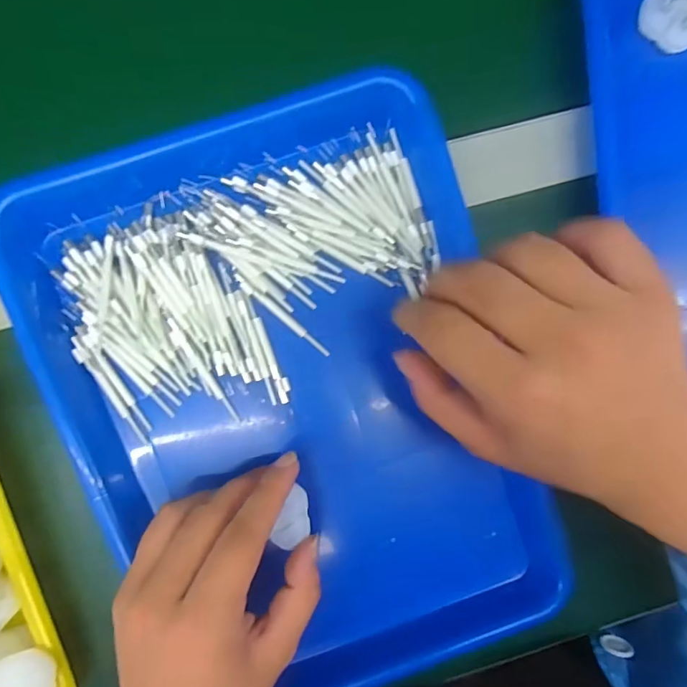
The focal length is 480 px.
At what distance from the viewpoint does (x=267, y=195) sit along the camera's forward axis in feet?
0.945

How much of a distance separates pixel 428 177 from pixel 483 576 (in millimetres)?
251

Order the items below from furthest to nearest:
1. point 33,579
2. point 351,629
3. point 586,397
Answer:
1. point 351,629
2. point 33,579
3. point 586,397

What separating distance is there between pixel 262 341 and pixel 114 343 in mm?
82

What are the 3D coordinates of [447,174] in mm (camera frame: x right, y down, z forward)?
(58, -91, 287)

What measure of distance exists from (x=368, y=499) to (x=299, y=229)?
0.573 feet

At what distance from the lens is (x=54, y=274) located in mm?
273

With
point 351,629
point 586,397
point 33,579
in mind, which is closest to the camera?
point 586,397

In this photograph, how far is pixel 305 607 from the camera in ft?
0.767

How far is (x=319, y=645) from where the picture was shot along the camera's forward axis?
0.281 meters

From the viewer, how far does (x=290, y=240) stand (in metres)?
0.289

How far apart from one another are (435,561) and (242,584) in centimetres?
14.9

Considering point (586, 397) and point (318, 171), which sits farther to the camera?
point (318, 171)

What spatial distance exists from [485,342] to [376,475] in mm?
142

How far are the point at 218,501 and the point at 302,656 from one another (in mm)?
124

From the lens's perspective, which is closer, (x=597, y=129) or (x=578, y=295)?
(x=578, y=295)

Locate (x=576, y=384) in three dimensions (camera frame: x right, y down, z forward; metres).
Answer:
(0.091, 0.017, 0.189)

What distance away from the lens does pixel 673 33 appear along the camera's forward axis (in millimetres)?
316

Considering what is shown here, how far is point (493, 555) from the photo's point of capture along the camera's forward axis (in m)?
0.301

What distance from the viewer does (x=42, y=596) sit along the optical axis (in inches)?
9.96

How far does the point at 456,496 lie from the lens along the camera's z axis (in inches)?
12.22

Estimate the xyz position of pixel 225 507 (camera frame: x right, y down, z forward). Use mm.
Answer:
(-60, 85, 237)

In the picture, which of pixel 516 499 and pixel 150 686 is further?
pixel 516 499
